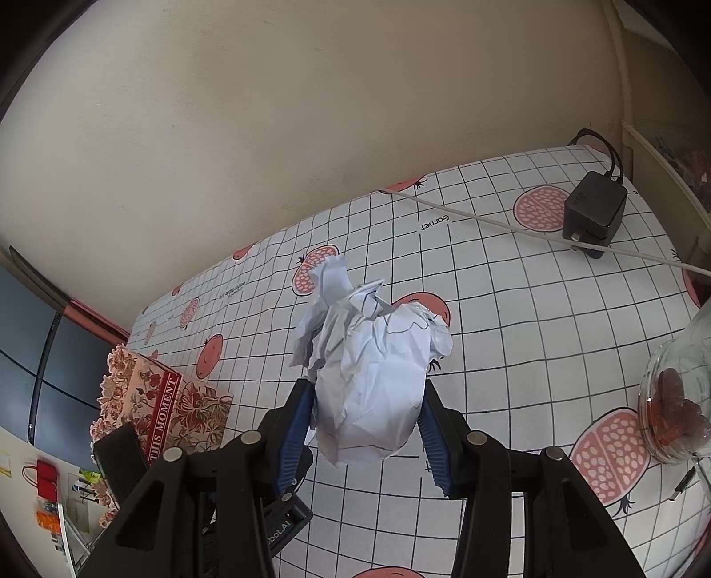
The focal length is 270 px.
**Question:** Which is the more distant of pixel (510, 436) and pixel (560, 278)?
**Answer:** pixel (560, 278)

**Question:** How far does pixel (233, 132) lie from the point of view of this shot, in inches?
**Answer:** about 12.0 inches

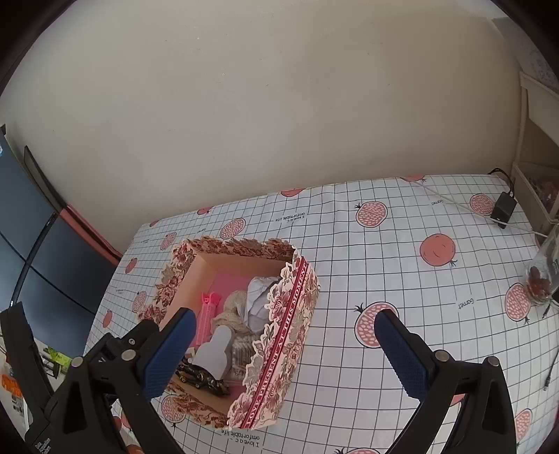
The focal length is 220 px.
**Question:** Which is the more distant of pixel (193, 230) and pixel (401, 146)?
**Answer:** pixel (193, 230)

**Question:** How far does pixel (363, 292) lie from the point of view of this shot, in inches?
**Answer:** about 12.0 inches

